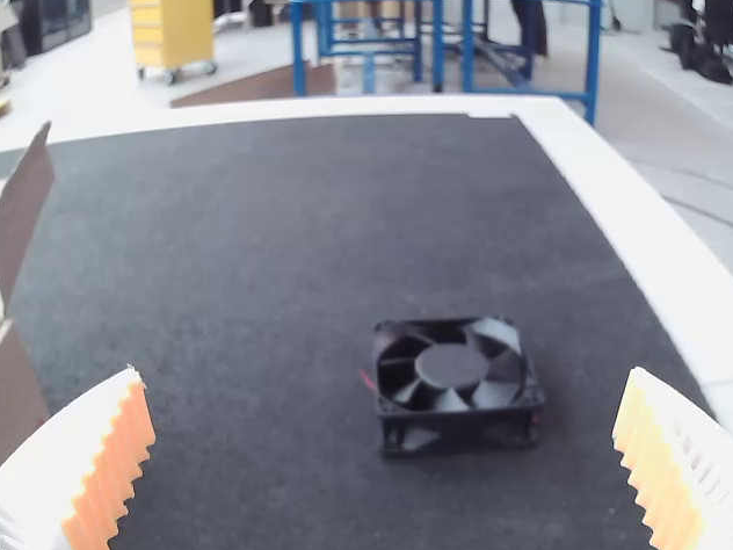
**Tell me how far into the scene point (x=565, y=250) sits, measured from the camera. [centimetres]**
I'd say 56.1 cm.

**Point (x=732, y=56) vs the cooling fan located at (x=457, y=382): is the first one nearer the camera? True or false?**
False

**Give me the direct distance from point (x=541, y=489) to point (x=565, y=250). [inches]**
Looks like 11.4 in.

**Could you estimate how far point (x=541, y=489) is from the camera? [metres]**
Roughly 0.322 m.

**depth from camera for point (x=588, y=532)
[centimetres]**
It's roughly 29.1 cm from the lens.

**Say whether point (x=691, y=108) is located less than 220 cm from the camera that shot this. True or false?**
False

